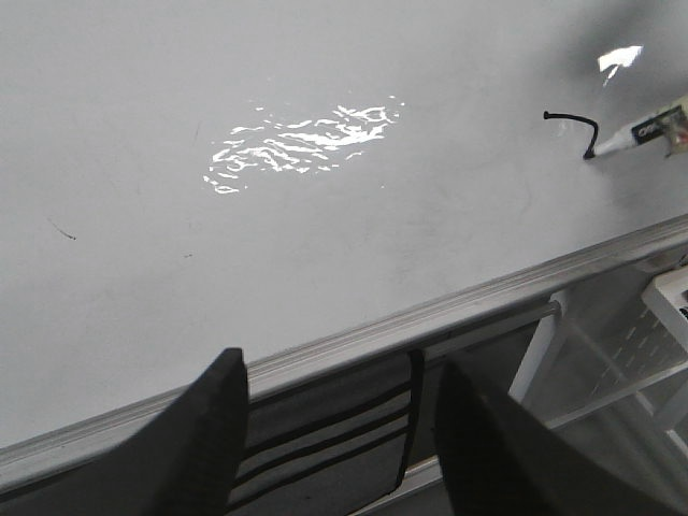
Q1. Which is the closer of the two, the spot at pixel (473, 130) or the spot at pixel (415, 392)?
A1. spot at pixel (473, 130)

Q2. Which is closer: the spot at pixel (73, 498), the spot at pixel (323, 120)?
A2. spot at pixel (73, 498)

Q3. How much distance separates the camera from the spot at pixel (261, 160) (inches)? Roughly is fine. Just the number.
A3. 11

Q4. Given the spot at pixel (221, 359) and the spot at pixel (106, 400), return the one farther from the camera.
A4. spot at pixel (106, 400)

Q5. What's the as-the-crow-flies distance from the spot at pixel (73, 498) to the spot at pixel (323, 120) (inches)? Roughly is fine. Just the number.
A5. 10

